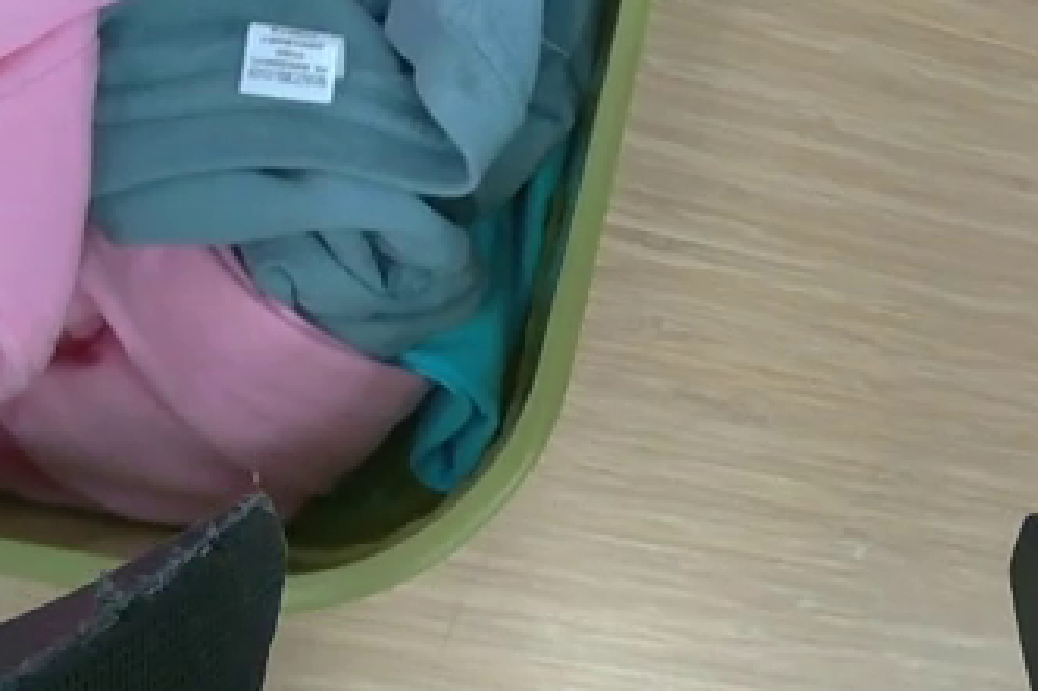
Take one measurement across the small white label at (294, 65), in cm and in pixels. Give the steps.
True span ~ 2.6 cm
Edge pixels: (242, 57), (341, 72)
Apparent span = sqrt((341 - 242)**2 + (72 - 57)**2) = 100 px
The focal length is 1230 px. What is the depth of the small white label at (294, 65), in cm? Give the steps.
Depth = focal length * true span / apparent span = 1230 * 2.6 / 100 = 32.0 cm
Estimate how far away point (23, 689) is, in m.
0.088
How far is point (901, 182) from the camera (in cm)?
52.4
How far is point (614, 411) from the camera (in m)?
0.489
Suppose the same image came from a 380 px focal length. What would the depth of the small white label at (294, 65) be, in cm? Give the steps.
Depth = focal length * true span / apparent span = 380 * 2.6 / 100 = 9.9 cm
